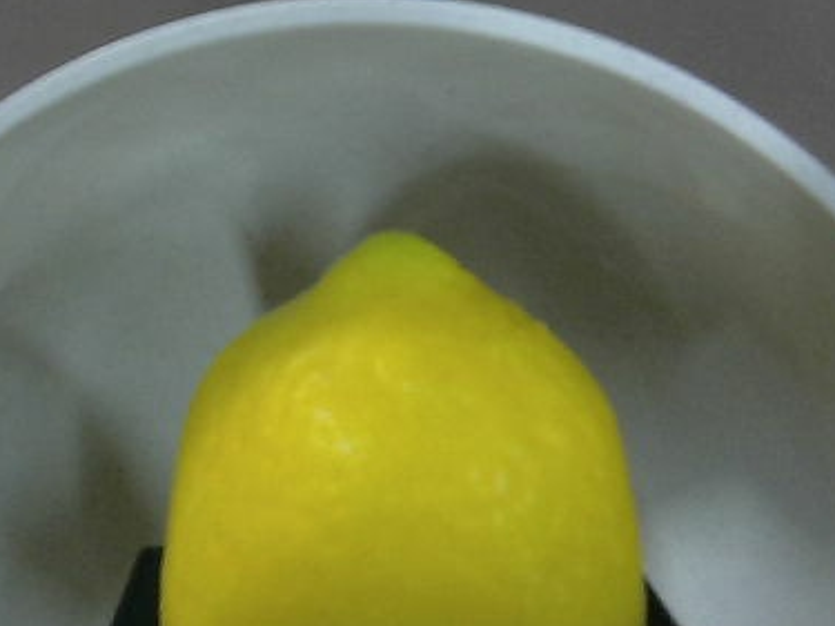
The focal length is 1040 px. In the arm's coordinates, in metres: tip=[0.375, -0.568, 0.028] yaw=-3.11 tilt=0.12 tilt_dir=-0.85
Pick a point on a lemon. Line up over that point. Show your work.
Lemon: at (397, 515)
Where the gripper would land: (378, 532)
Error right in the image ≈ 0.004 m
Error up in the image ≈ 0.027 m
Image right, in the arm's axes = (cos(yaw), sin(yaw)) = (cos(-3.11), sin(-3.11)) = (-1.000, -0.032)
Image up, in the arm's axes = (-sin(yaw), cos(yaw)) = (0.032, -1.000)
Move = error right · image right + error up · image up = 0.004 · (-1.000, -0.032) + 0.027 · (0.032, -1.000) = (-0.003, -0.027) m
New position = tip + move = (0.375, -0.568) + (-0.003, -0.027) = (0.372, -0.595) m
Length of the move = √((-0.003)² + (-0.027)²) = 0.027 m
Lined up already (within 0.02 m)? 0.027 ≥ 0.02, so no
